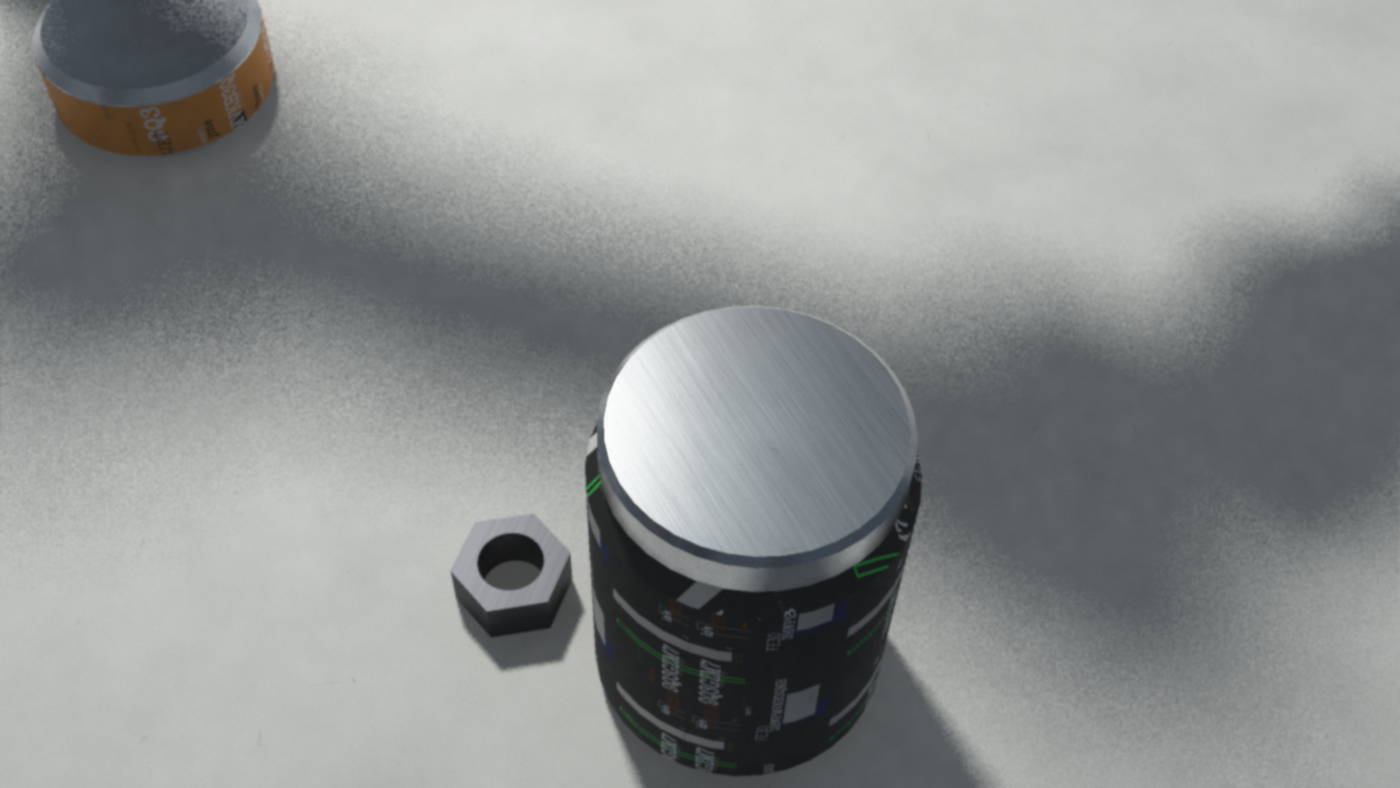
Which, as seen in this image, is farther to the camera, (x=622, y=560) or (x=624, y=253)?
(x=624, y=253)

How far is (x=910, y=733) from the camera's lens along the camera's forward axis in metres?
0.48

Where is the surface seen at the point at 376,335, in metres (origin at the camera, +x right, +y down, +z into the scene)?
(-0.114, -0.021, 0.571)

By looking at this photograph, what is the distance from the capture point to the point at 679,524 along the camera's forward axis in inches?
15.19

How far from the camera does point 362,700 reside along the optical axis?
19.18 inches

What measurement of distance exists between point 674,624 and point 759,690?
3.5 centimetres

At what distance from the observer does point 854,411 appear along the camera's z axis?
40.7cm

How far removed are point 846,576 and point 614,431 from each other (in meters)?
0.07

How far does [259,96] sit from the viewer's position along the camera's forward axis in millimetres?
628

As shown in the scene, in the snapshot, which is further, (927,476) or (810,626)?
(927,476)

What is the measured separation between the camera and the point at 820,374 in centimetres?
41.4

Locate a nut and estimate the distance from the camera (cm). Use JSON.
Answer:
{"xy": [508, 547], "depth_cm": 51.0}

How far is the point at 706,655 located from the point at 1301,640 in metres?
0.21

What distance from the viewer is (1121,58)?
0.67 metres

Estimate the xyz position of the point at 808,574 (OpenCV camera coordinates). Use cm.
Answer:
(2.6, 4.3, 38.7)

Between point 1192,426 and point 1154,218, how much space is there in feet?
0.32

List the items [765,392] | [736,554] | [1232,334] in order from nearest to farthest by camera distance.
[736,554]
[765,392]
[1232,334]

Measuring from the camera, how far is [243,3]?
62.2cm

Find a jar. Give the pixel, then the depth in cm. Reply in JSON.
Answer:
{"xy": [748, 535], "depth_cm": 38.5}
